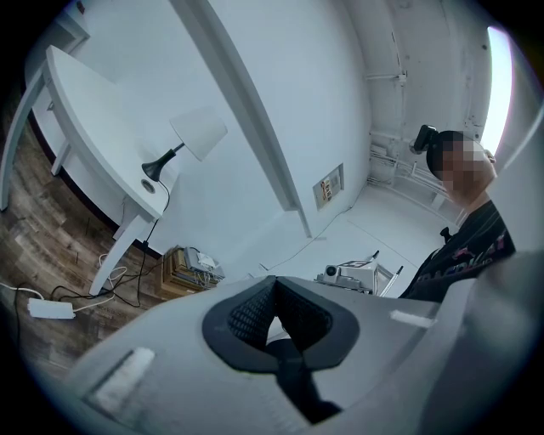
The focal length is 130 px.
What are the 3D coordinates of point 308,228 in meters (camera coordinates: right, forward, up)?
(0.453, 1.656, -0.196)

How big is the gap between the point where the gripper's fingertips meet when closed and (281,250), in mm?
1660

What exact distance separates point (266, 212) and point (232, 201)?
39.1cm

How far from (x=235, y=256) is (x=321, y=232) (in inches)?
50.97

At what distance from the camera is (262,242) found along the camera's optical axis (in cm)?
146.7

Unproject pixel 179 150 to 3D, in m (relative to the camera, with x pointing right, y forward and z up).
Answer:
(-0.616, 0.677, 0.413)

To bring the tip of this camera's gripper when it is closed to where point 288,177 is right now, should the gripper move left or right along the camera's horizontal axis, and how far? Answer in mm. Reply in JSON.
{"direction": "right", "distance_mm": 120}

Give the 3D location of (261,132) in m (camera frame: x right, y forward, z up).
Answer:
(-0.101, 0.893, 0.626)

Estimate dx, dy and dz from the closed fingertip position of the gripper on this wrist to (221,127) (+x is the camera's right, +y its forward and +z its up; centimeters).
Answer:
(-21.6, 31.7, 39.5)

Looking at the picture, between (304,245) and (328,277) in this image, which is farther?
(304,245)

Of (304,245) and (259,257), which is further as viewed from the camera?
(304,245)

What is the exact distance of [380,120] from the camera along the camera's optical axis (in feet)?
4.131

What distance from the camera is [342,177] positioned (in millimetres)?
1557

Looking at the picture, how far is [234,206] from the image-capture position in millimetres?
1097

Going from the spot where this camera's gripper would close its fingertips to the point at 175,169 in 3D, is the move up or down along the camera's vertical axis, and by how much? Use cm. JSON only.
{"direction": "up", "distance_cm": 35.3}

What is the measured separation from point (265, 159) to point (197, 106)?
0.633 m

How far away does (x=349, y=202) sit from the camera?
6.486 feet

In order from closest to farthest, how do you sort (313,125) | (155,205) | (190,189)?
1. (155,205)
2. (190,189)
3. (313,125)

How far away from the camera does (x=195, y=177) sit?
2.666ft

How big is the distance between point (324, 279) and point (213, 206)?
3.279ft

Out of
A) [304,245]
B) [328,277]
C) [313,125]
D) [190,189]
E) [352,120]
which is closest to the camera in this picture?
[328,277]

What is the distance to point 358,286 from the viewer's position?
0.507ft

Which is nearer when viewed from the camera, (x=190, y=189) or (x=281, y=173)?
(x=190, y=189)

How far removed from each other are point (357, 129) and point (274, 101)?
1.219 metres

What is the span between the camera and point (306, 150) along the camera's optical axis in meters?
1.043

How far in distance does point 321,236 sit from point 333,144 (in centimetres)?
127.7

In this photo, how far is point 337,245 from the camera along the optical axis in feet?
5.585
